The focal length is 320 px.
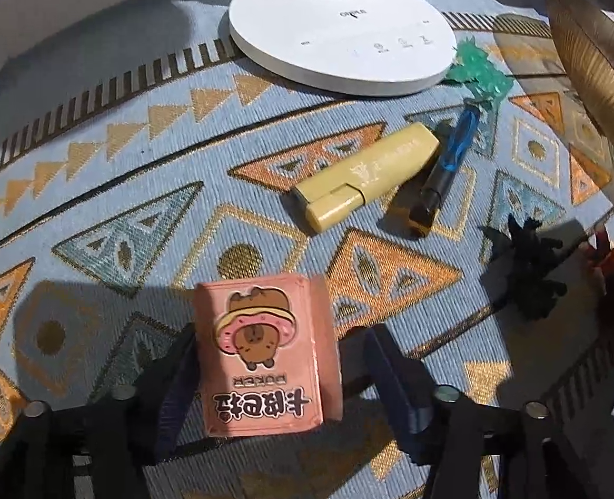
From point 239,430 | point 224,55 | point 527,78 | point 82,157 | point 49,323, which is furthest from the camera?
point 527,78

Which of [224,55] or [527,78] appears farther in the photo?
[527,78]

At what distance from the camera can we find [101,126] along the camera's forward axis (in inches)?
5.98

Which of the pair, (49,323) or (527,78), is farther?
(527,78)

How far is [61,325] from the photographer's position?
0.117 m

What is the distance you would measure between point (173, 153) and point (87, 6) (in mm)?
185

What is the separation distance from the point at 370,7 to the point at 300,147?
0.132m

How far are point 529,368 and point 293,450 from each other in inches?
4.71

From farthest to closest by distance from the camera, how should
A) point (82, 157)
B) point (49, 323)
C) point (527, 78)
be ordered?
point (527, 78)
point (82, 157)
point (49, 323)

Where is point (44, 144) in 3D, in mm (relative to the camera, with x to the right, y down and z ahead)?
(-164, -67, 146)

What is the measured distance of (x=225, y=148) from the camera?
5.93 inches

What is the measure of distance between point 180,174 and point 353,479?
0.519 ft

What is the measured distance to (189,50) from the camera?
17.4 centimetres

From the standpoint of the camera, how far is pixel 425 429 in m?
0.070

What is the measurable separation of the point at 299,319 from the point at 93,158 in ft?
0.463

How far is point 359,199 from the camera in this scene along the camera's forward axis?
13.5 cm

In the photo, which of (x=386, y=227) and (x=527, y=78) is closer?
(x=386, y=227)

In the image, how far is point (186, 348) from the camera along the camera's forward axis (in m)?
0.095

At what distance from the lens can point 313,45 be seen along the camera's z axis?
0.157 metres

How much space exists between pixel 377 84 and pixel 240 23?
0.093 metres

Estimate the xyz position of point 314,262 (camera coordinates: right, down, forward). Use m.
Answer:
(0.003, 0.005, 0.136)

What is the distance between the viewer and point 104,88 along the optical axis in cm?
16.1

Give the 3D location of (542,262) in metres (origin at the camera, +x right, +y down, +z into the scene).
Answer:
(0.111, 0.006, 0.122)
